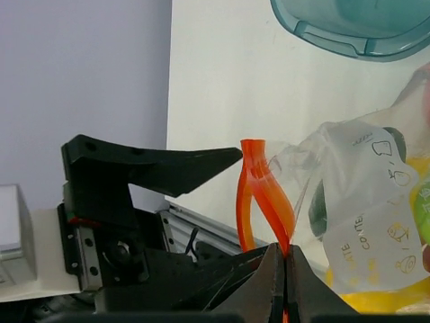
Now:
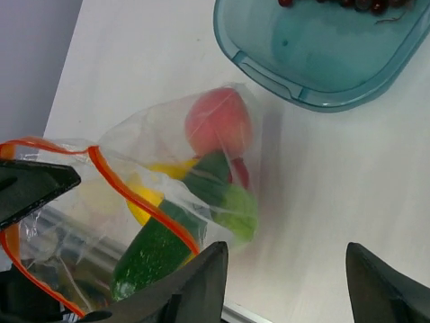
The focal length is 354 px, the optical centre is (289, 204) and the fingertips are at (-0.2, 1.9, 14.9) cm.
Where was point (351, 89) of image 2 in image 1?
[422, 23]
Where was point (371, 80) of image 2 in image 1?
out of view
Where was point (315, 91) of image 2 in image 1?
[381, 39]
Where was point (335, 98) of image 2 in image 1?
[406, 39]
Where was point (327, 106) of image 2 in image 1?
[398, 52]
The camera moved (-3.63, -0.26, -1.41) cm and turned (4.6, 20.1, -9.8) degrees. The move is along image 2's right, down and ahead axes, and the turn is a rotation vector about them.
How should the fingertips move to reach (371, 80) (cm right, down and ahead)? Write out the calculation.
Match in image 1: out of view, so can't triangulate
Depth by eye ~ 33.5 cm
Right of the camera = (x - centre x) * depth / focal length = (371 - 289) * 33.5 / 354 = 7.8 cm
Down from the camera = (y - centre y) * depth / focal length = (80 - 204) * 33.5 / 354 = -11.7 cm
Offset = (right, down, depth) - fingertips = (7.8, -11.7, 33.5) - (-0.2, 1.9, 14.9) = (8.0, -13.6, 18.6) cm
Between the fingers? no
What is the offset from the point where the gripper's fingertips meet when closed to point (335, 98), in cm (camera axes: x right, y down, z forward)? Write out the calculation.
Match in image 1: (406, 39)
Lens distortion: small
Without the rotation = (406, 39) rotated by (-4.6, -20.1, 9.8) degrees = (298, 91)
Disparity in x = 298 - 335 = -37 px
Pixels from centre = 298 - 289 = 9 px
Depth = (focal length * move right - pixels from centre * move ahead) / disparity = (354 * (-3.63) - 9 * (-1.41)) / (-37) = (-1285.02 - (-12.69)) / (-37) = -1272.33 / (-37) = 34.4 cm
Right of the camera = (x - centre x) * depth / focal length = (335 - 289) * 34.4 / 354 = 4.5 cm
Down from the camera = (y - centre y) * depth / focal length = (98 - 204) * 34.4 / 354 = -10.3 cm
Offset = (right, down, depth) - fingertips = (4.5, -10.3, 34.4) - (-0.2, 1.9, 14.9) = (4.7, -12.2, 19.5) cm
Between the fingers? no
